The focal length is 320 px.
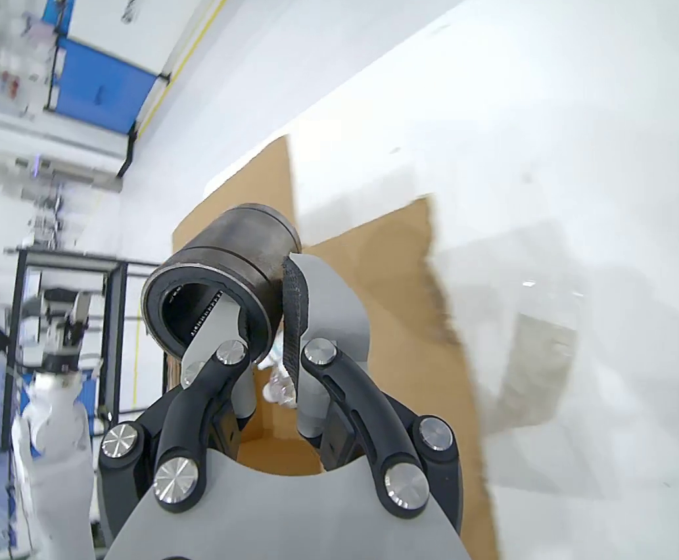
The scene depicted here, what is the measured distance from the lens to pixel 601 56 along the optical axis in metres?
0.273

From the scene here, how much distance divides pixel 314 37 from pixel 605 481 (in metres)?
2.003

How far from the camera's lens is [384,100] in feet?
1.404

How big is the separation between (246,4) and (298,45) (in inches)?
36.82

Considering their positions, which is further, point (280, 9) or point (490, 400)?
point (280, 9)

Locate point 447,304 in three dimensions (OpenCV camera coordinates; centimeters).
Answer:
(11.1, 2.7, 35.4)

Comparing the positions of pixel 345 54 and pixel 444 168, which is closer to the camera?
pixel 444 168

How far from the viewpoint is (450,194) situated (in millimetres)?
360

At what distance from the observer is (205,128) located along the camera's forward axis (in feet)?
8.126

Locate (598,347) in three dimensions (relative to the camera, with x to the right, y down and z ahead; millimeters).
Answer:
(208, 55, 269)

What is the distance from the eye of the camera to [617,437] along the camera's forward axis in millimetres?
255

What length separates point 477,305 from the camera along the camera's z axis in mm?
334

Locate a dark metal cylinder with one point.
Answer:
(221, 282)

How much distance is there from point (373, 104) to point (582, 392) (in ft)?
1.347

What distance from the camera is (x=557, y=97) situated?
29.6 centimetres

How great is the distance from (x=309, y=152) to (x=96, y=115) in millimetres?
4628

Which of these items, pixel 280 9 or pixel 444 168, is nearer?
pixel 444 168

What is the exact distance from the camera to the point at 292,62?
1.716 meters
